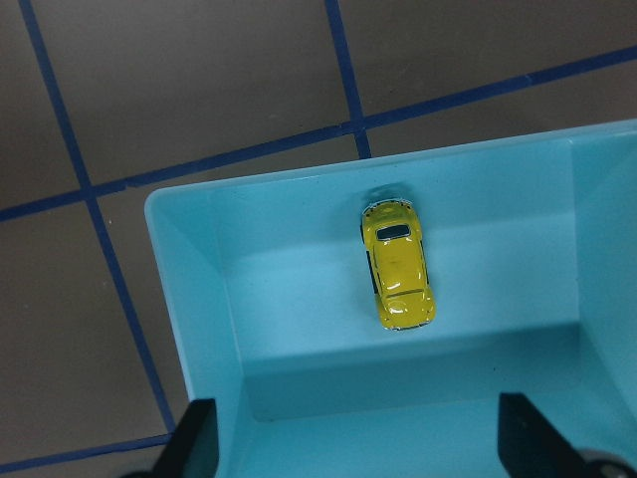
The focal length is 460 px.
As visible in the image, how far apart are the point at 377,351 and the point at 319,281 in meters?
0.082

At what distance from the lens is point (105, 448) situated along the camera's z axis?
1.484 ft

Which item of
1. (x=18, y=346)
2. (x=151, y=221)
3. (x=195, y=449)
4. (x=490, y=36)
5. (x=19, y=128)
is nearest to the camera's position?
(x=195, y=449)

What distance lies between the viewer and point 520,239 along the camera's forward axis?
1.255 ft

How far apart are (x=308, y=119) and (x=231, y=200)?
0.306 feet

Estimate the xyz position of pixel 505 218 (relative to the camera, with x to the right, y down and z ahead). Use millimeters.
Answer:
(149, -14, 380)

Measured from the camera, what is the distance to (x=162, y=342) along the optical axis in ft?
1.393

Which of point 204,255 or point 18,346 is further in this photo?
point 18,346

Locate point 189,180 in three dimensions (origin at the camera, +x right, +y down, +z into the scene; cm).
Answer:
(-11.5, -4.7, 39.3)

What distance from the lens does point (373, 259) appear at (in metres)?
0.364

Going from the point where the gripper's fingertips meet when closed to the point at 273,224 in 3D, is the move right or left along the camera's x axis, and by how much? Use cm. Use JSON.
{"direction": "left", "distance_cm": 5.5}

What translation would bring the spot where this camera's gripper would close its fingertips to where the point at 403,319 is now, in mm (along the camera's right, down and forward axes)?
(53, 8, 215)

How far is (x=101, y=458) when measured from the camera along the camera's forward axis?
45.5 centimetres

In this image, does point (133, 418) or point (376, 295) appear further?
point (133, 418)

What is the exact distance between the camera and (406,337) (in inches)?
15.94

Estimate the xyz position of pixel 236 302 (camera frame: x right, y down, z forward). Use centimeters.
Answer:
(-7.8, 5.9, 40.9)

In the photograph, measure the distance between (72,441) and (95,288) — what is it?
0.165m

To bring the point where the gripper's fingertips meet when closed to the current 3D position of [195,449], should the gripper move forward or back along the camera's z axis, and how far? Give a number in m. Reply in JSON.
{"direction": "back", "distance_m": 0.040}

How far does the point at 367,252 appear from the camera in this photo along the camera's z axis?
37.6 cm

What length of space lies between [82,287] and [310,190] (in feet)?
0.748

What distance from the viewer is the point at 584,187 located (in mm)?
360

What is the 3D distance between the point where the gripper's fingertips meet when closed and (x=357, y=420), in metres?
0.277

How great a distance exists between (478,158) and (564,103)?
79 millimetres

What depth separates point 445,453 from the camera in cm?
36.8

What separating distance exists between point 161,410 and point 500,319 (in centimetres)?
32.4

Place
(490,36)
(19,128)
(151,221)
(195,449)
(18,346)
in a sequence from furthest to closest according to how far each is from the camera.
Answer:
(18,346), (19,128), (490,36), (151,221), (195,449)

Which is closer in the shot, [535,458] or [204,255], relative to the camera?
[535,458]
